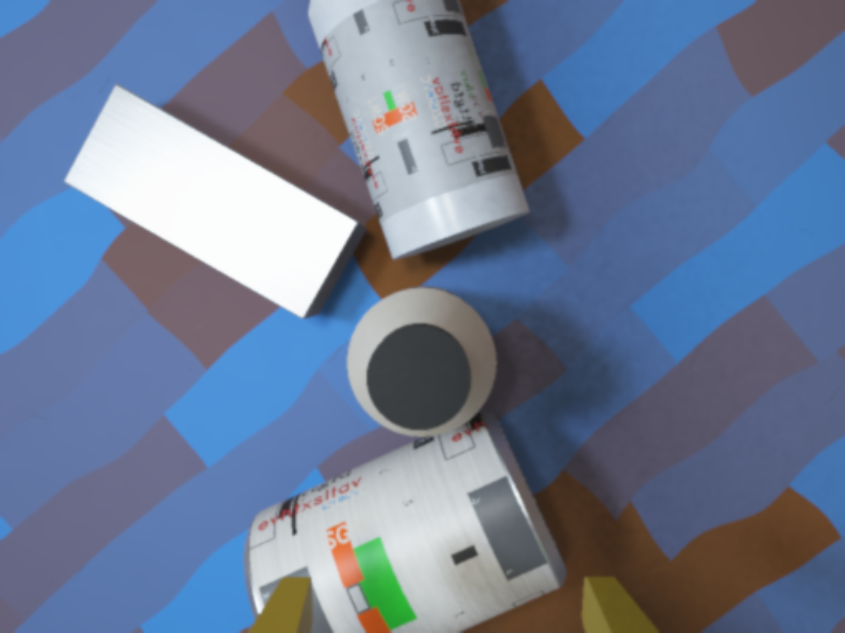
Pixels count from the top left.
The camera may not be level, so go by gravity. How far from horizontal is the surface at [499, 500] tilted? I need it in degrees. 22°
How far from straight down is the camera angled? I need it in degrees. 3°
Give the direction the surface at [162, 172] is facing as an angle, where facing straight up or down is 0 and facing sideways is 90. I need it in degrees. 0°
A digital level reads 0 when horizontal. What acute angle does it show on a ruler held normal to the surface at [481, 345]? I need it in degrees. 28°
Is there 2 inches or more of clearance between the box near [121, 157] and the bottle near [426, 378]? No
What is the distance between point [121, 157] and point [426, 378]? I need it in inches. 7 inches
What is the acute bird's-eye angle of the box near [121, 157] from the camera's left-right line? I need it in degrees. 30°
